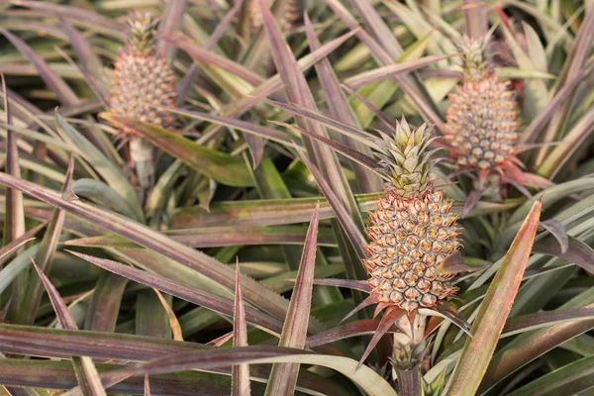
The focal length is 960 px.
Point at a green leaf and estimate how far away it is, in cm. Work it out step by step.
Pixel: (188, 152)
Edge pixels: (103, 113), (251, 182)
Size in the image = sqrt((251 - 103)^2 + (182 - 113)^2) = 163 px
Physical size: about 24.5 cm
Distance = focal length * physical size / size in the image = 960 * 24.5 / 163 = 144.3 cm
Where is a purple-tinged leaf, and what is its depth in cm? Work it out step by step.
Pixel: (218, 238)
Edge pixels: (63, 244), (333, 236)
Size in the image = sqrt((333 - 63)^2 + (244 - 236)^2) = 270 px
Physical size: about 36.5 cm
Distance = focal length * physical size / size in the image = 960 * 36.5 / 270 = 129.8 cm
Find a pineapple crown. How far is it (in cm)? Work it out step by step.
Pixel: (406, 160)
Edge pixels: (402, 118), (411, 198)
Size in the image = sqrt((411 - 402)^2 + (198 - 118)^2) = 81 px
Physical size: about 8.3 cm
Distance = focal length * physical size / size in the image = 960 * 8.3 / 81 = 98.4 cm
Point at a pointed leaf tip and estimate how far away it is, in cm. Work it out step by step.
Pixel: (381, 331)
Edge pixels: (356, 368), (398, 308)
Size in the image = sqrt((398 - 356)^2 + (368 - 308)^2) = 73 px
Physical size: about 7.6 cm
Distance = focal length * physical size / size in the image = 960 * 7.6 / 73 = 99.9 cm
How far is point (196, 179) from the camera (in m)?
1.54
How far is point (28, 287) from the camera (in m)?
1.23
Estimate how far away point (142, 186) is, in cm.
153.0
